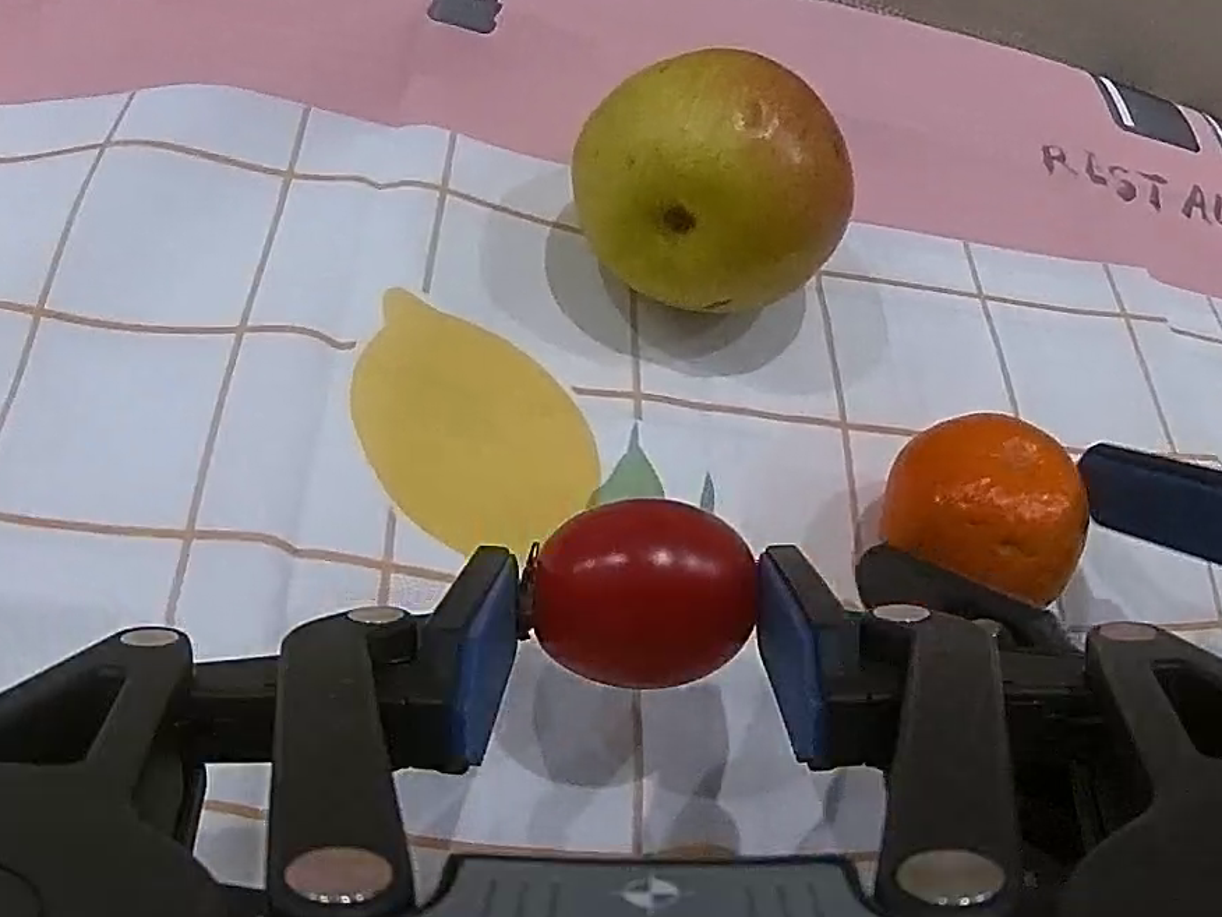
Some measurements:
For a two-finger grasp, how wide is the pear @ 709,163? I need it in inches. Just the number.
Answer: 2.4
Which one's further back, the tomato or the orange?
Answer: orange
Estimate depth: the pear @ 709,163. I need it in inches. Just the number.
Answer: 8.4
